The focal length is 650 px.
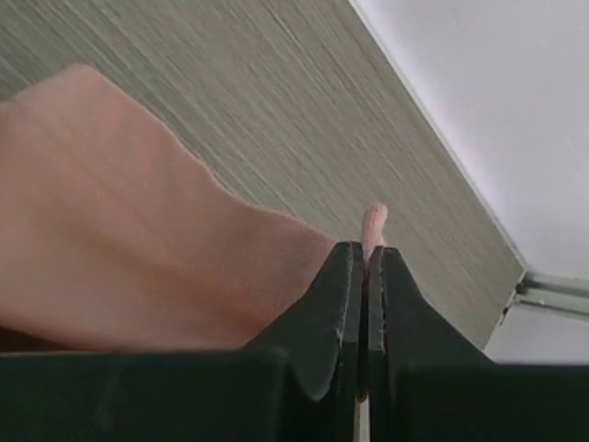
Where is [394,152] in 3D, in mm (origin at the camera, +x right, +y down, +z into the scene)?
(77, -53, 492)

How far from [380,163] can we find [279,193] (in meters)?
0.095

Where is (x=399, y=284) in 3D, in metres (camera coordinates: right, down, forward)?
(0.018, 0.011, 0.112)

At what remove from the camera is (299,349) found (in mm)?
86

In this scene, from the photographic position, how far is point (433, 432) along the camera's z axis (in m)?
0.034

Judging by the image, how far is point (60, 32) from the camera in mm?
339

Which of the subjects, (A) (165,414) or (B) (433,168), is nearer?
(A) (165,414)

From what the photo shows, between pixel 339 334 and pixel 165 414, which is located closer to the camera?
pixel 165 414

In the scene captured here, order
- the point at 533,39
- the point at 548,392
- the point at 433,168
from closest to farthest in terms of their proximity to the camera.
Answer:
the point at 548,392, the point at 533,39, the point at 433,168

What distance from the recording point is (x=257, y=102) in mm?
414

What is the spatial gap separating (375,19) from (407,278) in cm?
38.8

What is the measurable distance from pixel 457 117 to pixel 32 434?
512 mm

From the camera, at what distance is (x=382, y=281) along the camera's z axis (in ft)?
0.371

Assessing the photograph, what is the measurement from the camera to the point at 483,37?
430mm

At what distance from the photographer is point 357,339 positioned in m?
0.090

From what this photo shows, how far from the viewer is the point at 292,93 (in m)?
0.430

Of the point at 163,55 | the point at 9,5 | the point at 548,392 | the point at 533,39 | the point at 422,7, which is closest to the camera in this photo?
the point at 548,392

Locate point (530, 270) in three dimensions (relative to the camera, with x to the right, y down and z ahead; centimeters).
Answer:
(23.8, 5.0, 63.6)

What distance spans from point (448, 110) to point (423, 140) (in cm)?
3.2

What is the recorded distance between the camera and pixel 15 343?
0.627 feet

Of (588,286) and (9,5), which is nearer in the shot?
(9,5)

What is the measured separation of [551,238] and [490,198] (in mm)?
71
